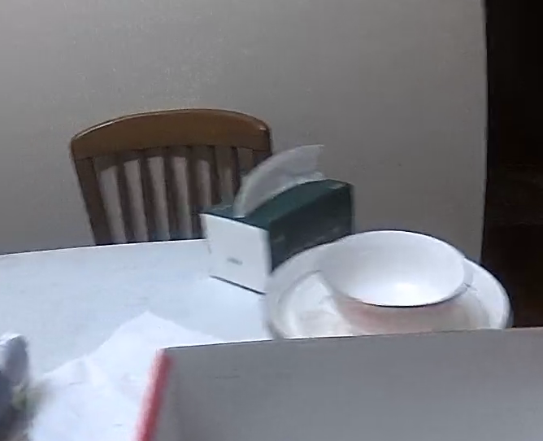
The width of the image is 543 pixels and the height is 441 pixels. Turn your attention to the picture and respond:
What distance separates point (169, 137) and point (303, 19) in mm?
388

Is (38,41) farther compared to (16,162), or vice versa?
(16,162)

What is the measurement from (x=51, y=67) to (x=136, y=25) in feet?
0.703

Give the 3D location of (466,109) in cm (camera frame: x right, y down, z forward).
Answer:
(44.7, -26.2, 132.3)

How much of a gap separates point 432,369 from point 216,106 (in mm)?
1058

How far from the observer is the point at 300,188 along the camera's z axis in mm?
640

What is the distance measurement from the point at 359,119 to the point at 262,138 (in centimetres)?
25.7

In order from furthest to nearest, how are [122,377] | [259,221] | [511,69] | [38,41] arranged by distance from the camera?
[511,69], [38,41], [259,221], [122,377]

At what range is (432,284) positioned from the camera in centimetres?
46.0

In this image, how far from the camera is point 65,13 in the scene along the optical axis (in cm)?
122.4

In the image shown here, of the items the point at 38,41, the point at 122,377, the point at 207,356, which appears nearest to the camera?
the point at 207,356

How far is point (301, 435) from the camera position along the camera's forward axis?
355 mm

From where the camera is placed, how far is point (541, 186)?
288.6 centimetres

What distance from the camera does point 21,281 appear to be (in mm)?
668

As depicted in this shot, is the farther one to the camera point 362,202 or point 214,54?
point 362,202

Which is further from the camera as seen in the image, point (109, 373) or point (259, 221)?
point (259, 221)

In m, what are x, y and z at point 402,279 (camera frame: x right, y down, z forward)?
(0.106, 0.044, 0.478)

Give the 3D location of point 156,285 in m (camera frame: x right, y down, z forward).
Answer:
(-0.122, 0.068, 0.633)

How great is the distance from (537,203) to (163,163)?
2038mm

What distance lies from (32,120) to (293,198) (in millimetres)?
920

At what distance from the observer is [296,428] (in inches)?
13.89

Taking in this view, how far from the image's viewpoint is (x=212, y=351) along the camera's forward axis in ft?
1.092

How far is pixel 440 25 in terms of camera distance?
1255mm
